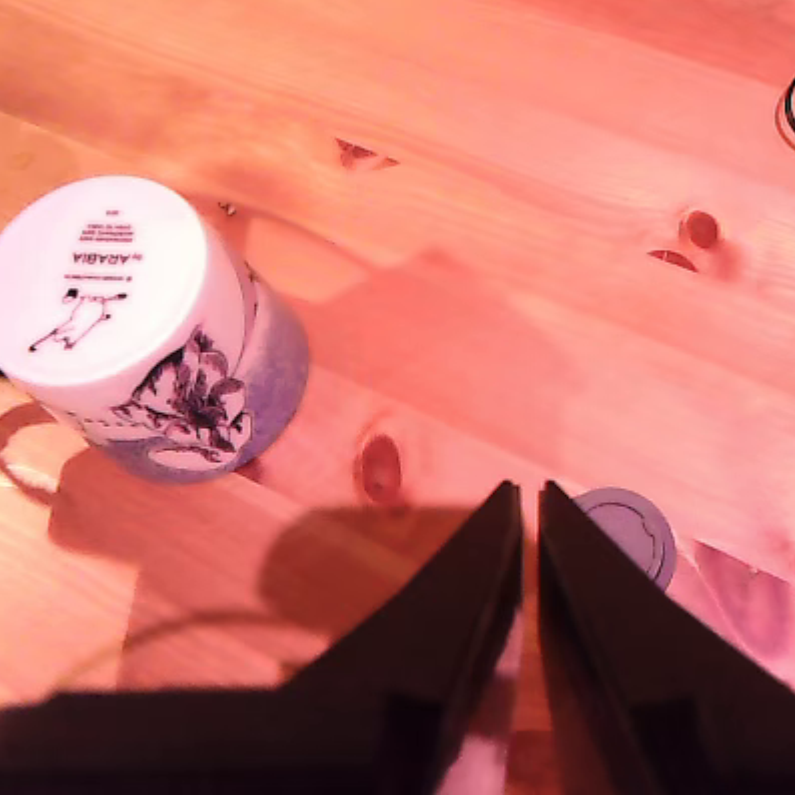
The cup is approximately 6.9 cm in width.
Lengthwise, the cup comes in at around 10.9 cm.
